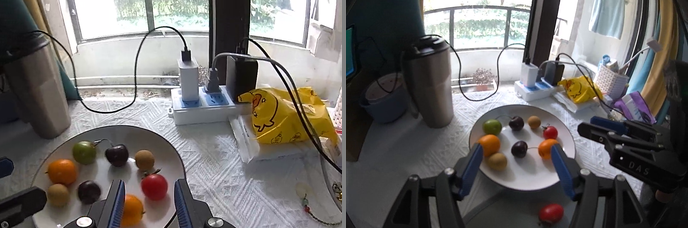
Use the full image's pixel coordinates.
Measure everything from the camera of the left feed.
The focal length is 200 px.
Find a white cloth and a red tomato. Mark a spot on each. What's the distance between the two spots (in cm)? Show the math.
White cloth: at (232, 179), depth ≈ 21.4 cm
Red tomato: at (155, 187), depth ≈ 19.2 cm
Difference across the image ≈ 9.2 cm
Depth difference = 21.4 − 19.2 = 2.2 cm
Total distance = √(difference across the image² + depth difference²) = √(9.2² + 2.2²) = 9.5 cm
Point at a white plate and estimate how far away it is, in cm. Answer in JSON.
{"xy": [168, 154], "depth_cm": 22.7}
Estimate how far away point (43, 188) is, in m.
0.21
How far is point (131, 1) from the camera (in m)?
1.50
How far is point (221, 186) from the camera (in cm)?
20.9
